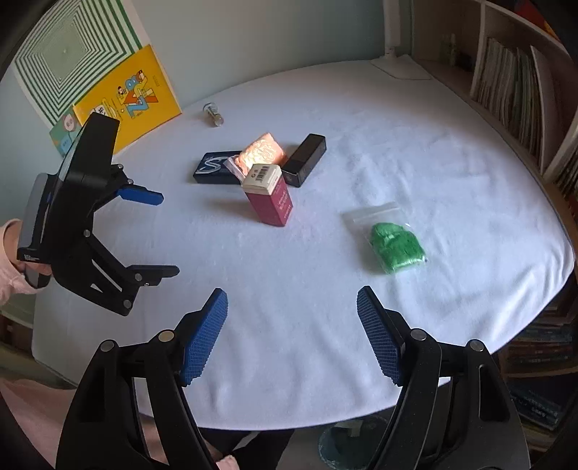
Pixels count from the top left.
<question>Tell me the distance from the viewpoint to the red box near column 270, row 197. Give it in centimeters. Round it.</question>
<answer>approximately 20 centimeters</answer>
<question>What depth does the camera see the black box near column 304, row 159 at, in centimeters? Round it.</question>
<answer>approximately 25 centimeters</answer>
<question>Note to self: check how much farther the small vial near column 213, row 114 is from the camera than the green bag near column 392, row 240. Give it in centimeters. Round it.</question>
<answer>approximately 18 centimeters</answer>
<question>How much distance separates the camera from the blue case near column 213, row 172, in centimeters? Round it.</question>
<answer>approximately 28 centimeters</answer>
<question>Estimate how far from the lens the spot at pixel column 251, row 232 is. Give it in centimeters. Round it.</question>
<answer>approximately 25 centimeters</answer>
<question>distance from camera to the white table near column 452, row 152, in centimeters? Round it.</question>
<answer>approximately 25 centimeters</answer>
